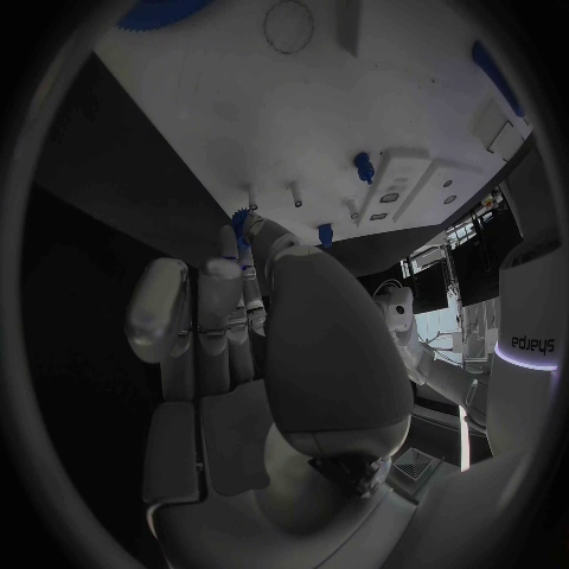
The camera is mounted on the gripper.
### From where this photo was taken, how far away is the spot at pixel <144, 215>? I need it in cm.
It's 12.8 cm away.

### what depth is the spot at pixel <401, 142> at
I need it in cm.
I'd say 9.1 cm.

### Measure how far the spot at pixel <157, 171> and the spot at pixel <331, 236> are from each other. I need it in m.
Just about 0.206 m.

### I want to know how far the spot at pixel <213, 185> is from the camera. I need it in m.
Estimated at 0.118 m.

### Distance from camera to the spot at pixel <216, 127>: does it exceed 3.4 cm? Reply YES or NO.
YES

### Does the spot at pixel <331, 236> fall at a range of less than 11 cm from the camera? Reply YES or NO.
NO

